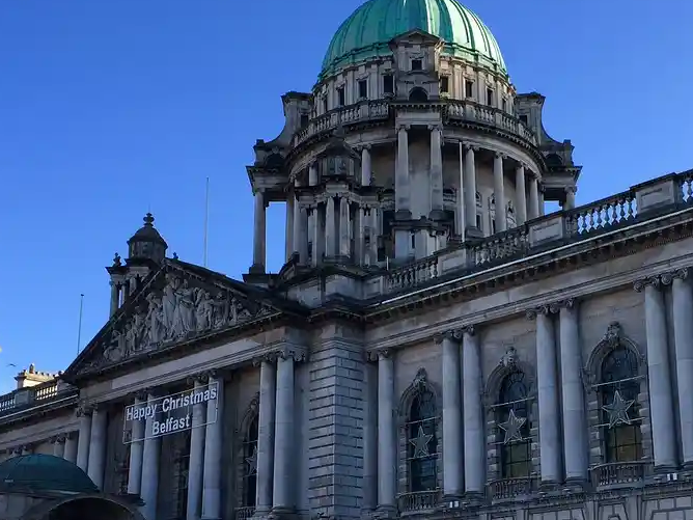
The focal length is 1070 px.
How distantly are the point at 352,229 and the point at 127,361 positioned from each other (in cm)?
1290

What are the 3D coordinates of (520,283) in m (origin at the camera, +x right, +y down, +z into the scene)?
(6.60, 0.89, 40.43)

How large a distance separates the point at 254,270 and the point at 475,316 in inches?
766

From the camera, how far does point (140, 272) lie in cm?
6068

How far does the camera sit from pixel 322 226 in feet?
171

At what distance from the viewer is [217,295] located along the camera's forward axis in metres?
49.6

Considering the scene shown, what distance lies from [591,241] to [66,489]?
23186 millimetres

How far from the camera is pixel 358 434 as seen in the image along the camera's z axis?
44614 mm

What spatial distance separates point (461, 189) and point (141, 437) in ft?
78.1

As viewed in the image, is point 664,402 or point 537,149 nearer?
point 664,402

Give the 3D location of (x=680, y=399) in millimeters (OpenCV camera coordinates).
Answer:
(10830, 4494, 33918)

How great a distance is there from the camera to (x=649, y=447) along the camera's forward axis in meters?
34.9

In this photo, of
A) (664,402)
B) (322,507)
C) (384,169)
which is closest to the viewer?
(664,402)

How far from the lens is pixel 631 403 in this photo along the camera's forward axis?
36037mm

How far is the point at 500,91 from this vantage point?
237ft

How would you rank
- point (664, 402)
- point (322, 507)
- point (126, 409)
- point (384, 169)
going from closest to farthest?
point (664, 402) < point (322, 507) < point (126, 409) < point (384, 169)

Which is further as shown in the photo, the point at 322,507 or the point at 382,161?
the point at 382,161

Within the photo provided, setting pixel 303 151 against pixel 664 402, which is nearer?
pixel 664 402

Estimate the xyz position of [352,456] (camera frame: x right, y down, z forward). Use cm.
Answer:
(24, 809, 4414)

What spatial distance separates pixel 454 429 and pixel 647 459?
8.89 meters

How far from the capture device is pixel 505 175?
2677 inches

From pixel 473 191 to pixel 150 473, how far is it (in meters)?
25.2

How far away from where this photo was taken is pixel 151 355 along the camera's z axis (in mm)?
52448
